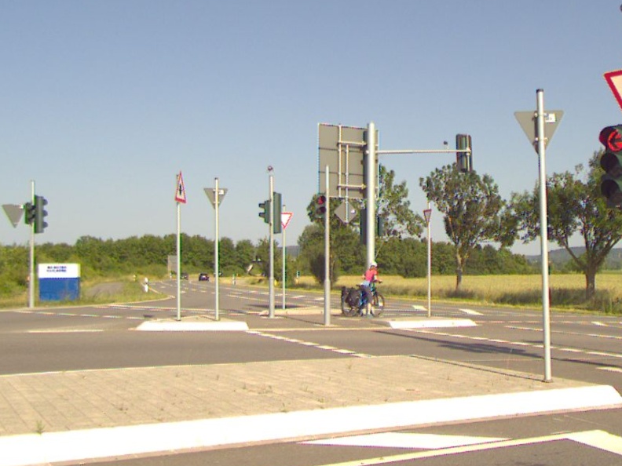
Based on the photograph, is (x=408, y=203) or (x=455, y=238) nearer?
(x=455, y=238)

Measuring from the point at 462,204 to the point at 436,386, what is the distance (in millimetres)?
51506

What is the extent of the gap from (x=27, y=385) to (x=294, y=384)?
2.58 meters

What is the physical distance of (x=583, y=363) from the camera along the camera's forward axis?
10.6 metres

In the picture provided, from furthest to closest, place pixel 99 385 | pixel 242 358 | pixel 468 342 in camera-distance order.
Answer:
pixel 468 342 > pixel 242 358 > pixel 99 385

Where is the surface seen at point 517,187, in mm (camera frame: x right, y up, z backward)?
(13626, 2857, -50233)

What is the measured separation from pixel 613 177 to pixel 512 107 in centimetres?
276

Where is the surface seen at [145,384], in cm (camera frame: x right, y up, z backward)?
(-164, -147, -780)

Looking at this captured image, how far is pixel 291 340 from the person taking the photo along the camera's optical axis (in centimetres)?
1428

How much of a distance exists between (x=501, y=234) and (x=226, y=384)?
45381mm

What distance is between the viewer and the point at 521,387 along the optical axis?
310 inches

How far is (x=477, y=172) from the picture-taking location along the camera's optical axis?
5716 centimetres

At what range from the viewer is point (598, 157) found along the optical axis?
10.9m

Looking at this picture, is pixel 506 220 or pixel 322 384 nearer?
pixel 322 384

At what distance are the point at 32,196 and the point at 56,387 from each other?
19067 millimetres

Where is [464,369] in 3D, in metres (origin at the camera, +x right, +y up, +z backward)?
(1.83, -1.57, -9.07)

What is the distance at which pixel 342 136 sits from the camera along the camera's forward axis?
83.2 feet

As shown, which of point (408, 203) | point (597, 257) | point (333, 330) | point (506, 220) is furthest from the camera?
point (408, 203)

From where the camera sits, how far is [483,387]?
7.84 metres

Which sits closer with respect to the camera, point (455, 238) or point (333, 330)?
point (333, 330)

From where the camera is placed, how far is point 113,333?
14.5 m

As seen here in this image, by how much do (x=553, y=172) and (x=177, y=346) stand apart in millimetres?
39508

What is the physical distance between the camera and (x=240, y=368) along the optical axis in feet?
30.3
